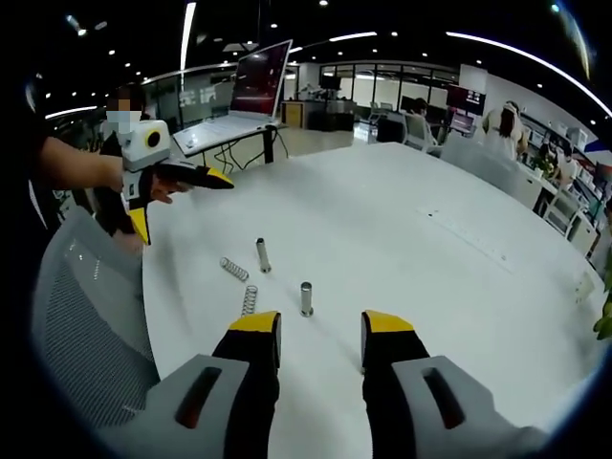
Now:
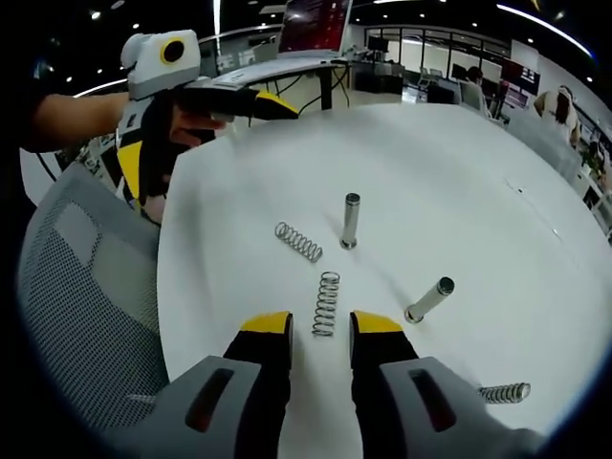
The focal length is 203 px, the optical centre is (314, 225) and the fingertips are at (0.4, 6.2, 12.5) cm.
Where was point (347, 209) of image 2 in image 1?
[258, 246]
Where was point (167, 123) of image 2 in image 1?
[149, 186]
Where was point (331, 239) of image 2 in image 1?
[255, 266]
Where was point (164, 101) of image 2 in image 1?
[148, 173]
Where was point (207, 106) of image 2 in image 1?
[176, 178]
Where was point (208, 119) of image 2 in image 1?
[176, 184]
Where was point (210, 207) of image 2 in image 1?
[178, 251]
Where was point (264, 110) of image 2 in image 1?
[213, 182]
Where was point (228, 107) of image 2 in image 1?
[189, 179]
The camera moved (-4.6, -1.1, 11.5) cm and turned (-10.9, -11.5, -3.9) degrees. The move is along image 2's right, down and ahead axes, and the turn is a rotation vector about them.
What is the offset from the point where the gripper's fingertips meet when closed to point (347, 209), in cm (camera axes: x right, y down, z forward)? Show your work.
Same point in image 1: (258, 246)
Lens distortion: too large to triangulate
Depth by eye ≈ 15.6 cm
Right of the camera = (x - centre x) · depth / focal length = (347 - 314) · 15.6 / 203 = 2.5 cm
Down from the camera = (y - centre y) · depth / focal length = (209 - 225) · 15.6 / 203 = -1.2 cm
From the fingertips = (right, down, depth) - fingertips = (2.5, -1.2, 15.6) - (0.4, 6.2, 12.5) = (2.1, -7.4, 3.1) cm
Between the fingers? no
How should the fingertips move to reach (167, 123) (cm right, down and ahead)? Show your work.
Same point in image 1: (149, 186)
Lens distortion: too large to triangulate
Depth by eye ≈ 15.8 cm
Right of the camera ≈ -16.1 cm
Down from the camera ≈ -11.1 cm
From the fingertips = (right, down, depth) - fingertips = (-16.1, -11.1, 15.8) - (0.4, 6.2, 12.5) = (-16.5, -17.3, 3.3) cm
Between the fingers? no
